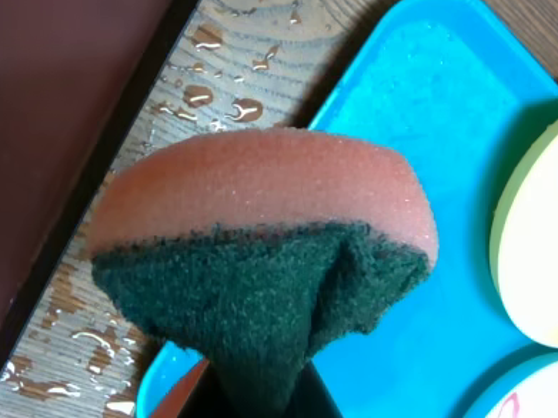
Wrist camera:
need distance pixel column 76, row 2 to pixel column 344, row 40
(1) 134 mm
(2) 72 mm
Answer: (1)
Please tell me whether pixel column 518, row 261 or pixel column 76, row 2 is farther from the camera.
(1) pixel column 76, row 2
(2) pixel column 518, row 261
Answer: (2)
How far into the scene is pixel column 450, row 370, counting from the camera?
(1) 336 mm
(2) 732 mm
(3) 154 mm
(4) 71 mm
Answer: (1)
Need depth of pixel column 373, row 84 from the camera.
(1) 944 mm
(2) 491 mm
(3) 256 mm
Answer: (3)
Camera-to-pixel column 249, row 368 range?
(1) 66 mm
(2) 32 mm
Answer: (1)
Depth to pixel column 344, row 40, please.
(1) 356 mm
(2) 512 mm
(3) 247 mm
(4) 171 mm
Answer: (3)
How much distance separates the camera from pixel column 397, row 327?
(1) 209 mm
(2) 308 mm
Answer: (2)
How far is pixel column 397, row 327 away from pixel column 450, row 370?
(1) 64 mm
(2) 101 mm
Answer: (1)
